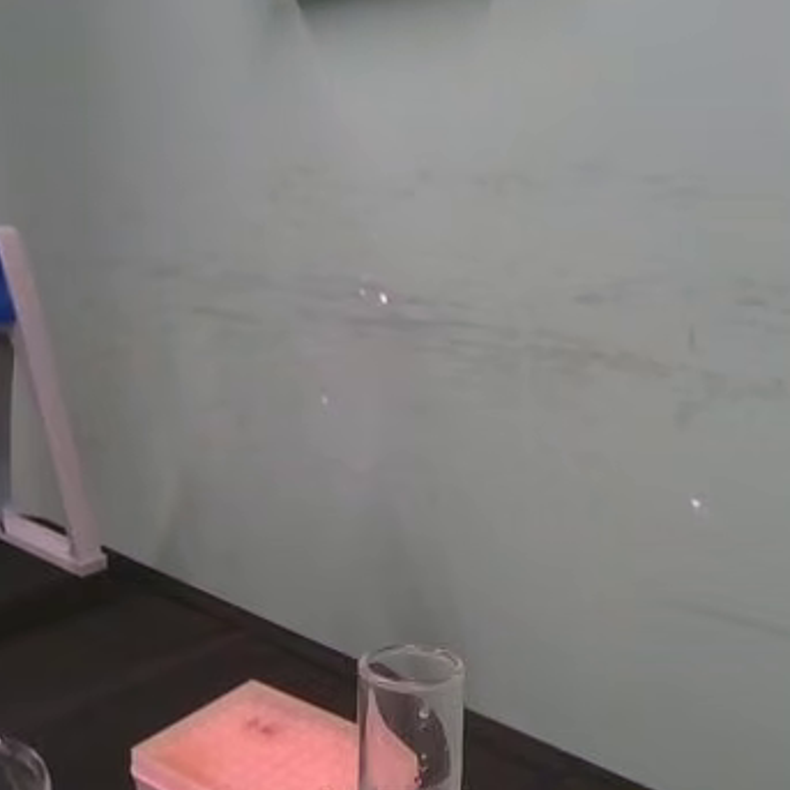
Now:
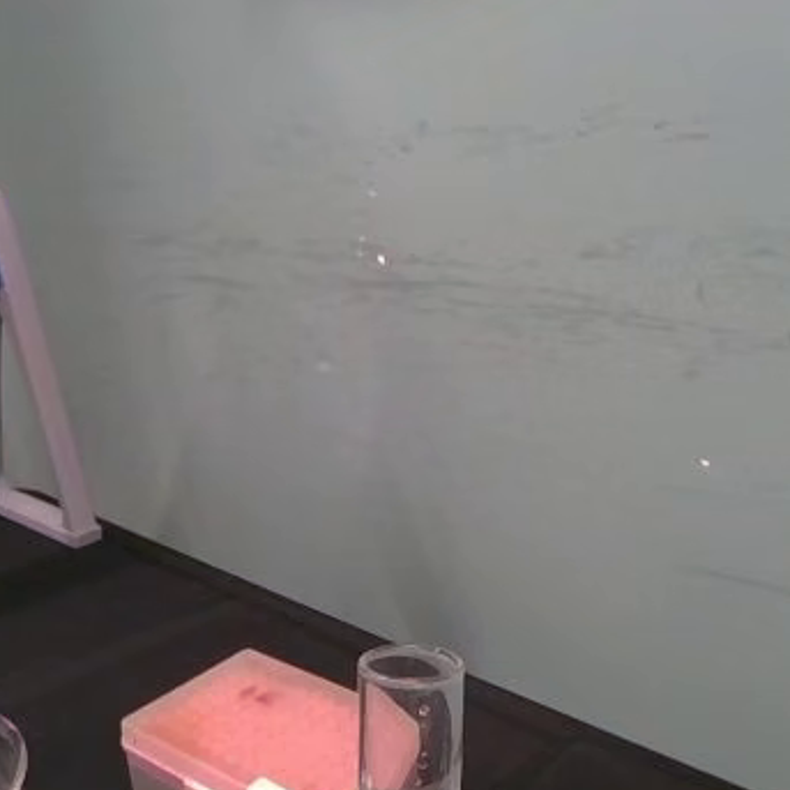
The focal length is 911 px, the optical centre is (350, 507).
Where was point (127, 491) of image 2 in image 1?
[128, 518]
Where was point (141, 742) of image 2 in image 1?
[150, 771]
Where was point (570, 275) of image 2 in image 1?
[566, 319]
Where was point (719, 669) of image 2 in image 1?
[709, 704]
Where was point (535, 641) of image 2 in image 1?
[529, 673]
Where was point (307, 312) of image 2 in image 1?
[310, 347]
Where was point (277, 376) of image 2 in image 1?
[279, 409]
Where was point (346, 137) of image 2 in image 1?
[352, 180]
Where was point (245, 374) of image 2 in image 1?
[248, 406]
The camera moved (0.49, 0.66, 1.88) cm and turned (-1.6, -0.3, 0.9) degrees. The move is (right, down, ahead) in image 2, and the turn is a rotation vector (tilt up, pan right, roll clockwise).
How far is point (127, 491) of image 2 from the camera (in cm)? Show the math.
Match in image 1: (128, 518)
Lens distortion: small
With the camera's turn undone = (128, 518) rotated by (1.6, 0.3, -0.9) degrees = (133, 496)
Parallax in x = 133 - 127 = 6 px, too small to triangulate
Depth ≈ 129.6 cm
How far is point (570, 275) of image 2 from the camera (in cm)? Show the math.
Match in image 1: (566, 319)
Lens distortion: small
With the camera's turn undone = (566, 319) rotated by (1.6, 0.3, -0.9) degrees = (569, 289)
Parallax in y = 289 - 275 = 14 px
Pixels from centre = 289 - 507 = -218 px
Depth = (focal length × move down - pixels from centre × move ahead) / parallax = (911 × 0.66 - (-218) × 1.88) / 14 = (601.26 - (-409.84)) / 14 = 1011.1 / 14 = 72.2 cm
